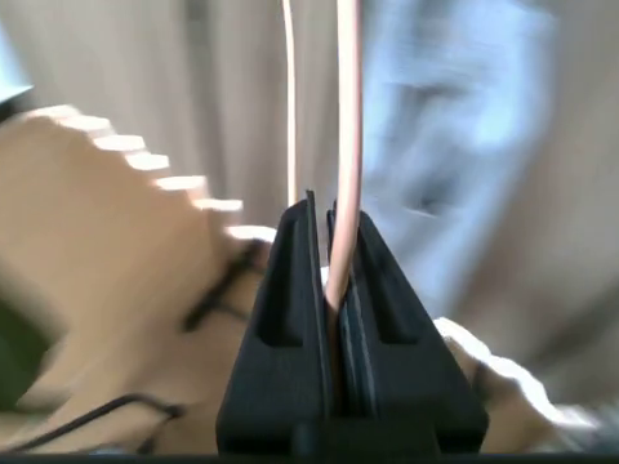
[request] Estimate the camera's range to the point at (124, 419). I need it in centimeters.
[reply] The camera is 98 centimeters from the point at (124, 419).
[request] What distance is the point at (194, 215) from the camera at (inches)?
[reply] Around 53 inches.
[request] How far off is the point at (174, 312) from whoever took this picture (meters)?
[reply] Close to 1.15 meters.
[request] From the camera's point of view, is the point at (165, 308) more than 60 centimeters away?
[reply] Yes
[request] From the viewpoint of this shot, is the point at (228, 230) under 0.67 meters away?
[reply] No
